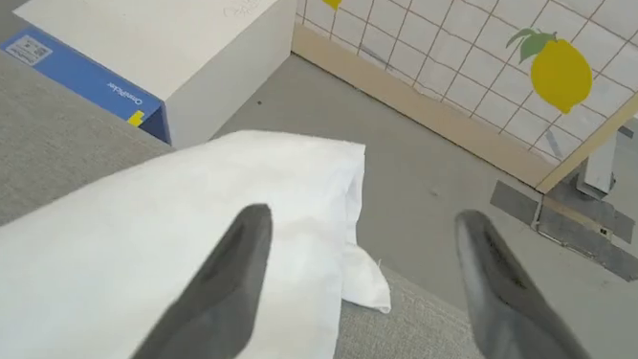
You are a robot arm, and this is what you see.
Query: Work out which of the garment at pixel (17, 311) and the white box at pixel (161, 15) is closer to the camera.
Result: The garment
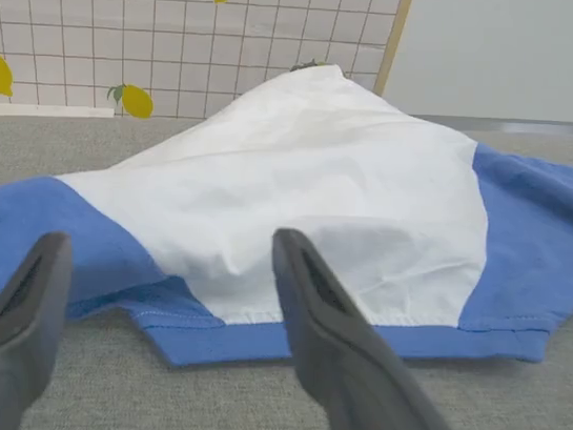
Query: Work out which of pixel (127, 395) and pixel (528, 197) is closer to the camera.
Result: Pixel (127, 395)
